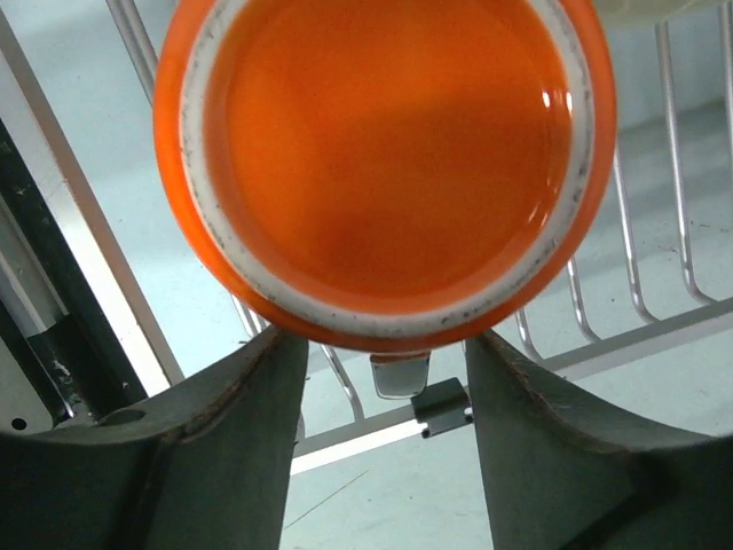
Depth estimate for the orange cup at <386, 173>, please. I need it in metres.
0.087 m
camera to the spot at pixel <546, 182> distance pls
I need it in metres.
0.084 m
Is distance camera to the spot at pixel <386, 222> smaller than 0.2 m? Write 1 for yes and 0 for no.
1
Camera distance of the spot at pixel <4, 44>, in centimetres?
10.5 cm
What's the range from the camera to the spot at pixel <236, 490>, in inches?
3.7 in
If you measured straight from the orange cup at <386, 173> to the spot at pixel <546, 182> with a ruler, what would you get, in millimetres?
28 mm
